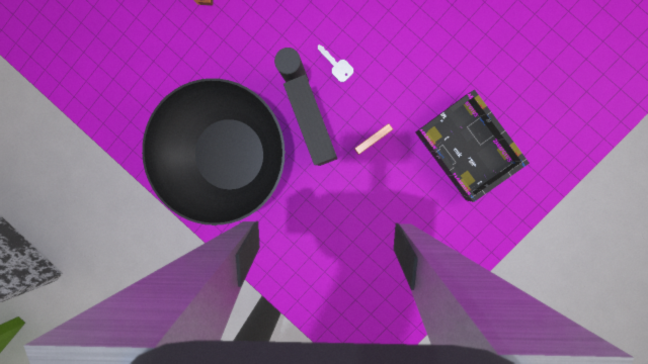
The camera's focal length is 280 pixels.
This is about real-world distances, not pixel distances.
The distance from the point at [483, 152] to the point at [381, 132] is 12.5 centimeters.
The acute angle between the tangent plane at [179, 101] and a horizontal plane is 63 deg.
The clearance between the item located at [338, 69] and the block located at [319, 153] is 3.4 centimeters.
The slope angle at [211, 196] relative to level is 44 deg.
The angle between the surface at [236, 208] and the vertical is 36 deg.
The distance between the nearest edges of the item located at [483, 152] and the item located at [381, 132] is 2.8 centimeters.
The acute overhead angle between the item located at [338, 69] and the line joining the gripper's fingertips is 46 deg.
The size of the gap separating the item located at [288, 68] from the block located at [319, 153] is 0.7 centimeters.
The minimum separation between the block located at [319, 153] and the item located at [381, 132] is 2.3 centimeters.
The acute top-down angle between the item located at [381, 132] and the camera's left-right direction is 36 deg.
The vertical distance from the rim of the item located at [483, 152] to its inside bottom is 1.6 centimeters.
